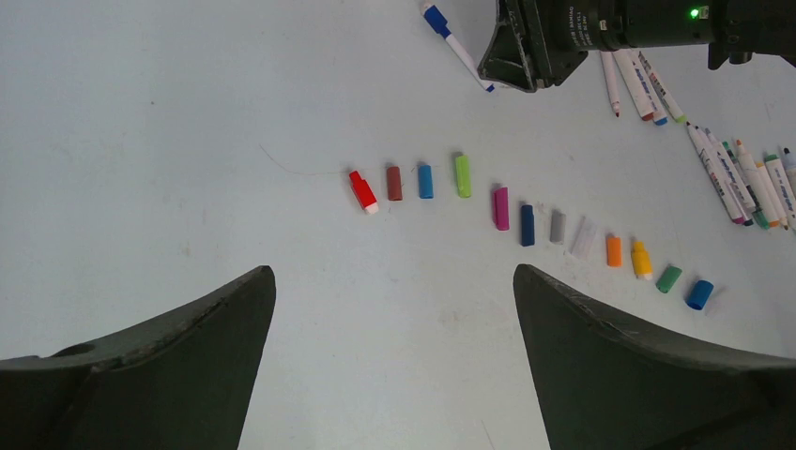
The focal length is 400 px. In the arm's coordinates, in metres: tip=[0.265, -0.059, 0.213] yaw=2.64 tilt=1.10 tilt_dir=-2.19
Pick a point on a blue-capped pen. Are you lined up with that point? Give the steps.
Blue-capped pen: pixel (435, 19)
Spot straight below the gripper: (341, 293)
Error right in the picture ≈ 0.084 m
Error up in the picture ≈ 0.275 m
Picture right, in the arm's axes = (cos(yaw), sin(yaw)) = (cos(2.64), sin(2.64)) = (-0.877, 0.481)
Picture up, in the arm's axes = (-sin(yaw), cos(yaw)) = (-0.481, -0.877)
Move = error right × picture right + error up × picture up = 0.084 × (-0.877, 0.481) + 0.275 × (-0.481, -0.877) = (-0.206, -0.201) m
New position = tip + move = (0.265, -0.059) + (-0.206, -0.201) = (0.059, -0.260) m
Length of the move = √((-0.206)² + (-0.201)²) = 0.288 m
Lined up (within 0.02 m)? 0.288 ≥ 0.02, so no
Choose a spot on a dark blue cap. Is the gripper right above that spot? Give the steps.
Dark blue cap: pixel (703, 288)
Spot straight below the gripper: (341, 293)
Error right in the picture ≈ 0.389 m
Error up in the picture ≈ 0.008 m
Picture right, in the arm's axes = (cos(yaw), sin(yaw)) = (cos(2.64), sin(2.64)) = (-0.877, 0.481)
Picture up, in the arm's axes = (-sin(yaw), cos(yaw)) = (-0.481, -0.877)
Move = error right × picture right + error up × picture up = 0.389 × (-0.877, 0.481) + 0.008 × (-0.481, -0.877) = (-0.345, 0.180) m
New position = tip + move = (0.265, -0.059) + (-0.345, 0.180) = (-0.080, 0.121) m
Length of the move = √((-0.345)² + 0.180²) = 0.389 m
Lined up (within 0.02 m)? 0.389 ≥ 0.02, so no
